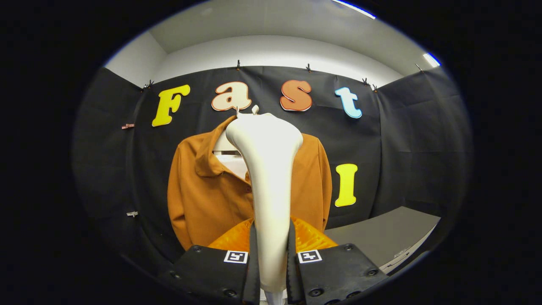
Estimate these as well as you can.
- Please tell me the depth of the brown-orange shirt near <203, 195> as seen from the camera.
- About 11.2 inches
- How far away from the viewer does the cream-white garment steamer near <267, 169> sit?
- About 4.6 inches
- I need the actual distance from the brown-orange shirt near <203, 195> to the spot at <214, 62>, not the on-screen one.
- About 39.0 inches
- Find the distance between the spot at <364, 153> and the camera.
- About 31.2 inches
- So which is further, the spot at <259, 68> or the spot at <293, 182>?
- The spot at <259, 68>
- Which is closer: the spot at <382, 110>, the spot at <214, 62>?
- The spot at <214, 62>
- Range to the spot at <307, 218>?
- About 11.5 inches
